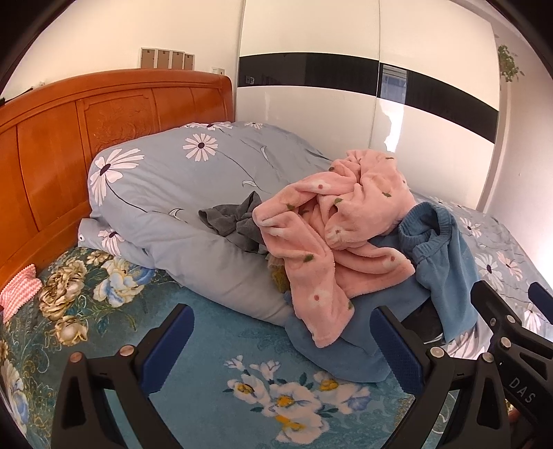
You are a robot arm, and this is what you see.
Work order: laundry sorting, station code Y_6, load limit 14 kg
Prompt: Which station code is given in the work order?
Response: Y_6

Prompt: distance from camera to the pink flowered fleece garment seen at (332, 238) in metres?
Response: 0.27 m

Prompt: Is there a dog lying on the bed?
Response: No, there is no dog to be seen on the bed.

Prompt: Compute the depth of the spot at (272, 97) in camera coordinates. Answer in metres.
Response: 1.27 m

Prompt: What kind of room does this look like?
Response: A bedroom

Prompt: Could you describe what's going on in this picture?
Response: A heap of crumpled clothes in pink, blue and dark grey lies on a bed with grey daisy-patterned bedding and a teal floral cover. Behind it are a wooden headboard and a glossy white wardrobe with a dark band. Dark gripper parts show at the bottom and right edges of the view.

